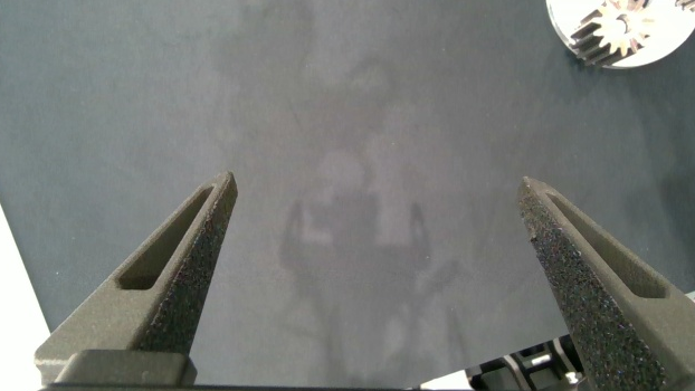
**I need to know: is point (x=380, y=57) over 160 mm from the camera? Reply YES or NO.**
YES

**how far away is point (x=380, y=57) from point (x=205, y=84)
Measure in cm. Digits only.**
15.9

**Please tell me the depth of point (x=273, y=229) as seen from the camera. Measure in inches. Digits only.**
13.0

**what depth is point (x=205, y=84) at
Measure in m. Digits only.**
0.322

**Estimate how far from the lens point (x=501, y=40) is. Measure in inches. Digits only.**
13.0

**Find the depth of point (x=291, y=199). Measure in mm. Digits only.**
329

